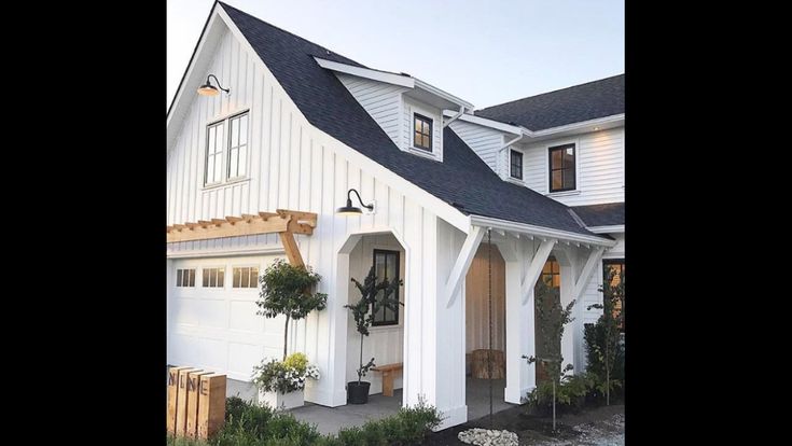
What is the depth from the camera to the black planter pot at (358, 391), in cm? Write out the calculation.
Edges: (346, 389), (369, 389)
Physical size across the line of sight ≈ 29.1 cm
Apparent size = 369 - 346 = 23 px
Focal length ≈ 580 px
Distance from the camera = focal length × physical size / apparent size = 580 × 29.1 / 23 = 733.8 cm
